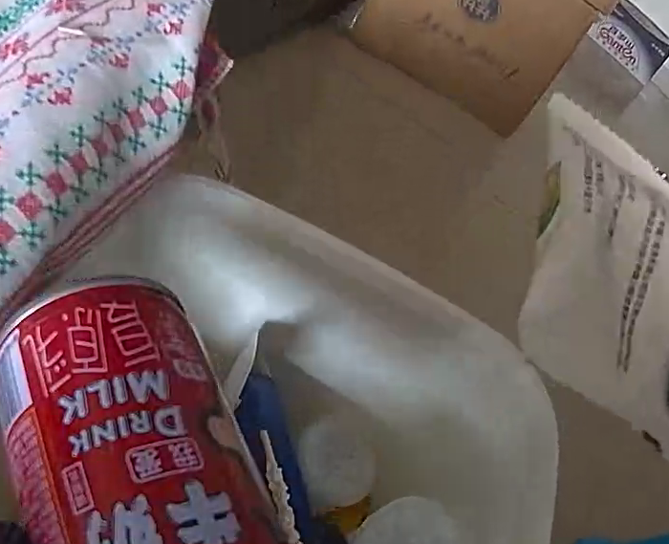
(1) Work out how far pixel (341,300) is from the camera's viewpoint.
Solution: I'd estimate 267 millimetres.
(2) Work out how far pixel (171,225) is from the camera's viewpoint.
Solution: I'd estimate 242 millimetres.
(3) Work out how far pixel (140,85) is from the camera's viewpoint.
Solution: I'd estimate 183 millimetres.
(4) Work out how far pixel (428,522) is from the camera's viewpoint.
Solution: I'd estimate 222 millimetres.
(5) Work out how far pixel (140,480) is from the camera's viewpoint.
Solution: I'd estimate 87 millimetres.
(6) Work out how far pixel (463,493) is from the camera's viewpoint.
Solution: I'd estimate 281 millimetres.
